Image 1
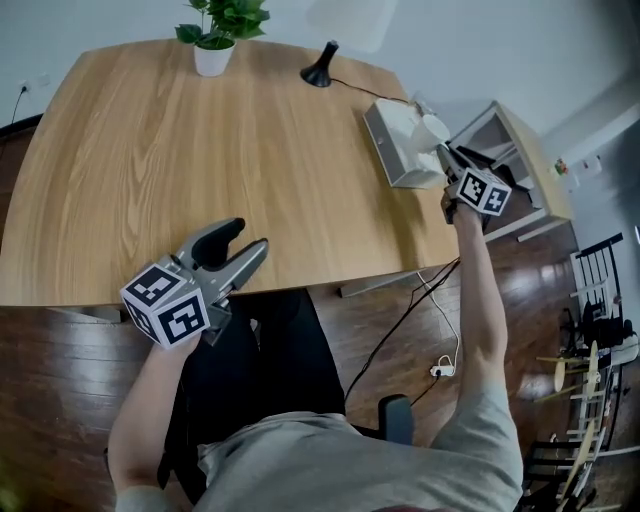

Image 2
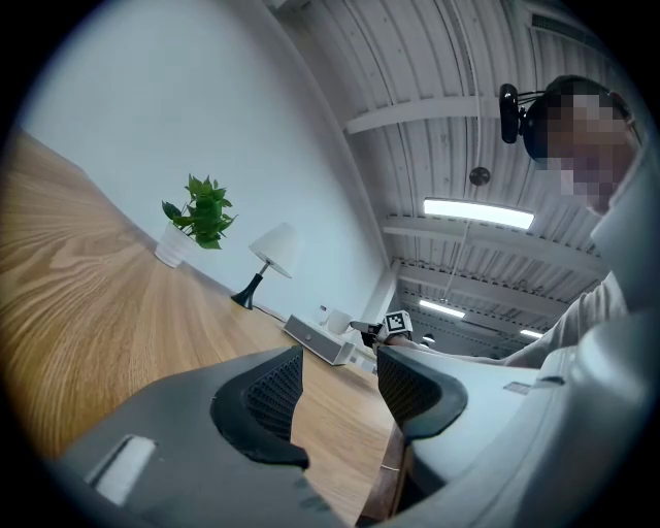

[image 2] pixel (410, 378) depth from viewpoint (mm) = 69
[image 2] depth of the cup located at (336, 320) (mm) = 536
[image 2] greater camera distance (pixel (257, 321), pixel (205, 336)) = pixel (257, 321)
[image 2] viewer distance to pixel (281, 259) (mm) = 565
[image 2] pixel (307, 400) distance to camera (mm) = 185
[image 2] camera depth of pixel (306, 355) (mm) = 409
